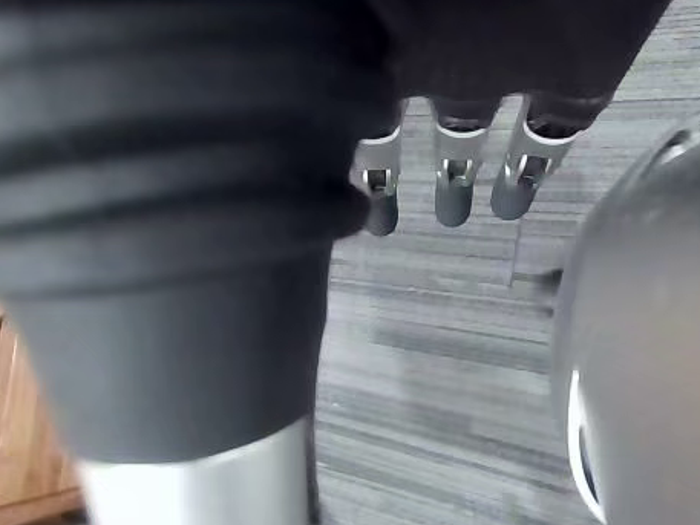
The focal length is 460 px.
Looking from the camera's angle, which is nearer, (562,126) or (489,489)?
(562,126)

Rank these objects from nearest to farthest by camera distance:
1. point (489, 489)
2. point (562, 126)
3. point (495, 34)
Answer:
1. point (495, 34)
2. point (562, 126)
3. point (489, 489)

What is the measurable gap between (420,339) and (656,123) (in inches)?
15.48

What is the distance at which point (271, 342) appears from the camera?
5.5cm

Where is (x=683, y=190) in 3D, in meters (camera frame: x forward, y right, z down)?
(0.094, 0.070, -0.015)

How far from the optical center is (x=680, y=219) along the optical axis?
91mm

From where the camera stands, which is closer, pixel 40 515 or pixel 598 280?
pixel 598 280

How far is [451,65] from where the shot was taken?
0.091m

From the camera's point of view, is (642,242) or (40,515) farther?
(40,515)

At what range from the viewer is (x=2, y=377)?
0.660 m

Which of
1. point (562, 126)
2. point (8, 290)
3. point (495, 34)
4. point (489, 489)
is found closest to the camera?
point (8, 290)

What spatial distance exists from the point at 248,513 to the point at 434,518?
65.4 centimetres

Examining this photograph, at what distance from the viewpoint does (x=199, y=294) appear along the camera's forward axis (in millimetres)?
51

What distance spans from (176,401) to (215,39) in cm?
3.7

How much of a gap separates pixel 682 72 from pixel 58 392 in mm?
668

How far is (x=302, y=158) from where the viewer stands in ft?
0.178

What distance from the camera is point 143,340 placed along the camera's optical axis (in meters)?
0.051

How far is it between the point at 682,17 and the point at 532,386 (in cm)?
46.6

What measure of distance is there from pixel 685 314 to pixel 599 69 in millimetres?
58

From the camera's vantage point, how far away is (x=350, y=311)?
73.2 centimetres

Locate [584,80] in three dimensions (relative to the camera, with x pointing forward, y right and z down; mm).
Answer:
(109, 54, -42)

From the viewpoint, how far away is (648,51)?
0.550 m

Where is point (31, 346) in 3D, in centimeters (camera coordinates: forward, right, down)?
(5.3, -3.5, 0.9)
